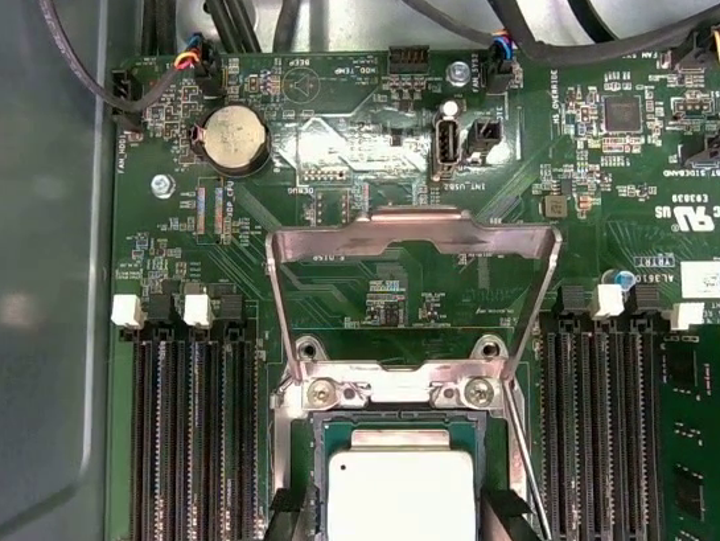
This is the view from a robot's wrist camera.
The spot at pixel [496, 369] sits 155 millimetres from the camera.
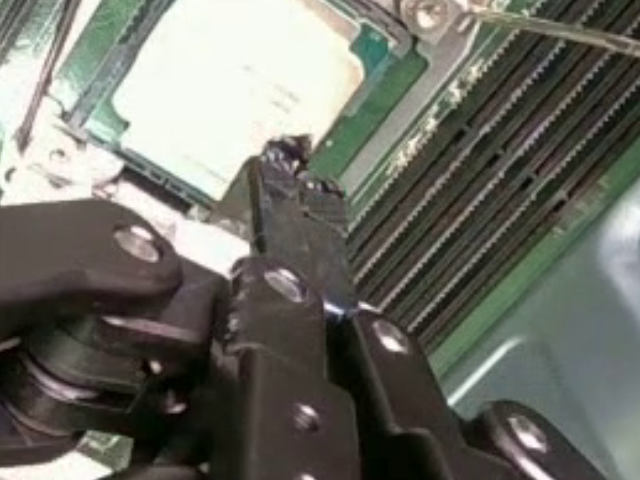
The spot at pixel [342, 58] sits 206 millimetres from the camera.
